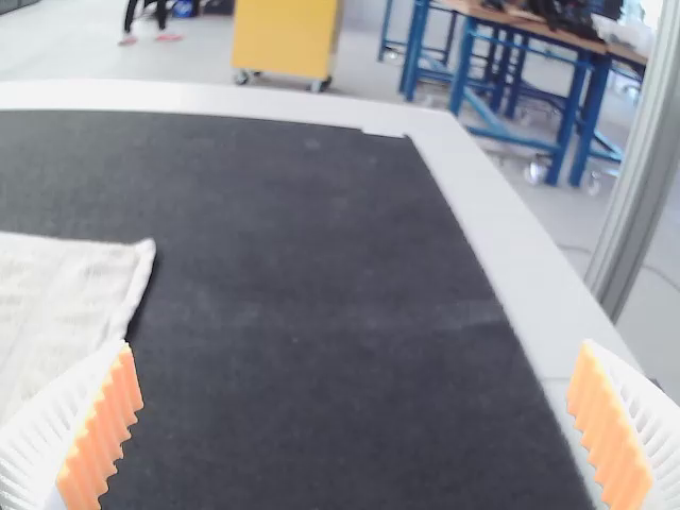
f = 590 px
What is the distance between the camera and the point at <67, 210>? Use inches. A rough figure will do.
21 in
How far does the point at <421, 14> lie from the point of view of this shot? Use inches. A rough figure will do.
166 in
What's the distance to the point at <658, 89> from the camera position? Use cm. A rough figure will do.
85 cm
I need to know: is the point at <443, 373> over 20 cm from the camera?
yes
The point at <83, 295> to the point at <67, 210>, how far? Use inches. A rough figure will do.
6 in
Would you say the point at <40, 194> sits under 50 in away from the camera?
yes
